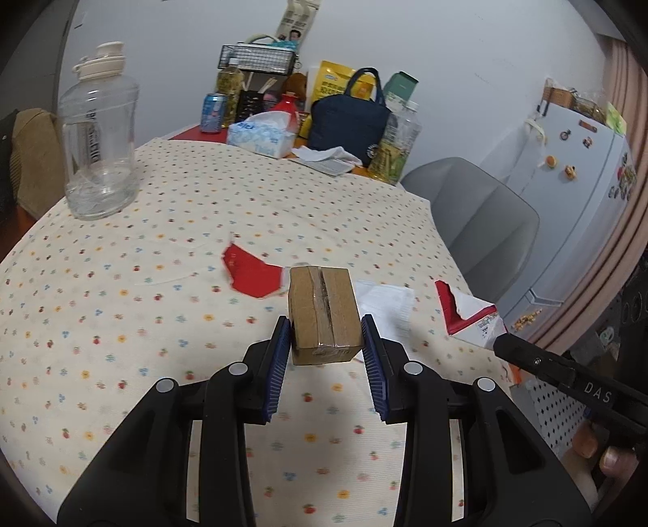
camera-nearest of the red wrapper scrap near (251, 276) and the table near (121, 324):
The table
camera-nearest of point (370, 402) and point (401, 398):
Point (401, 398)
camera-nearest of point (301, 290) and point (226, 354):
Point (301, 290)
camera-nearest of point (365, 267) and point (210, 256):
Point (210, 256)
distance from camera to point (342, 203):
430 millimetres
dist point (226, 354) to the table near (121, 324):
98 millimetres
